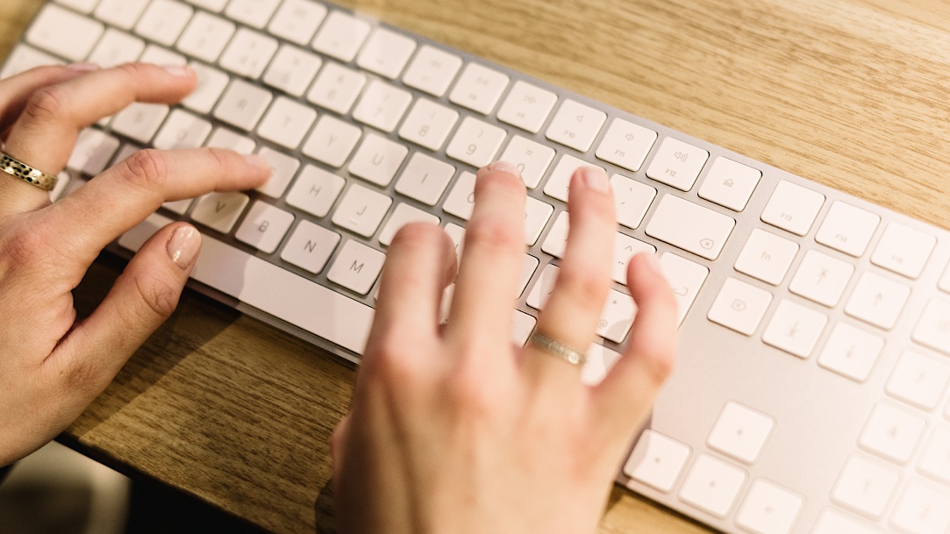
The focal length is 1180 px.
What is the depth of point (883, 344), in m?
0.379
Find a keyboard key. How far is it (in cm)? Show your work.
Location: (271, 289)
Endpoints: (132, 229), (366, 331)
Size in pixels = √((366 − 132)² + (331 − 229)²) = 255 px
Physical size ≈ 9.1 cm
Distance from the camera = focal length × physical size ÷ size in pixels = 1180 × 9.1 ÷ 255 = 42.1 cm
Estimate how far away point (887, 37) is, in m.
0.440
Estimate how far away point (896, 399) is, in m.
0.373
